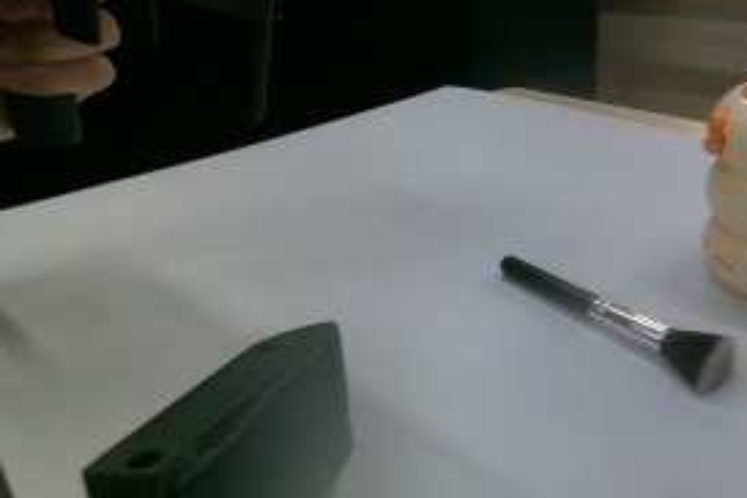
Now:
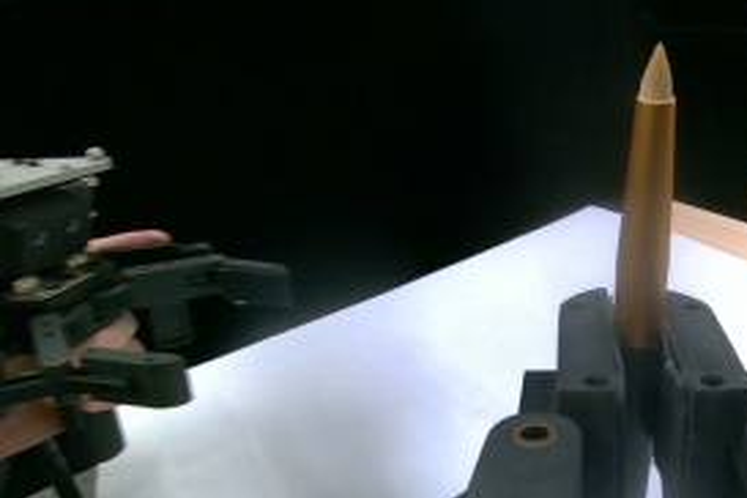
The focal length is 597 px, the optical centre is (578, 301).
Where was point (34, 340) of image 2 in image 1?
out of view
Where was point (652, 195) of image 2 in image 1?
moved
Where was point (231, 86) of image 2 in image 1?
out of view
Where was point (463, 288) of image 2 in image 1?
[328, 141]
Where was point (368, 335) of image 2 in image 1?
[233, 174]
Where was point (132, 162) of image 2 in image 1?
out of view
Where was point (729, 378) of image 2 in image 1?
on the gripper
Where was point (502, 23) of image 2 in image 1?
out of view
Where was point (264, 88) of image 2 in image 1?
out of view
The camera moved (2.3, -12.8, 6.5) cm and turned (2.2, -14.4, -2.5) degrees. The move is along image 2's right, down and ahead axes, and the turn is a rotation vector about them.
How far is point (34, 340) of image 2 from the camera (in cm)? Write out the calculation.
Same point in image 1: out of view, so can't triangulate
Estimated depth ≈ 25.8 cm
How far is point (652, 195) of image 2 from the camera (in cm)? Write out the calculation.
Same point in image 1: it moved, so can't triangulate
Estimated depth ≈ 8.5 cm
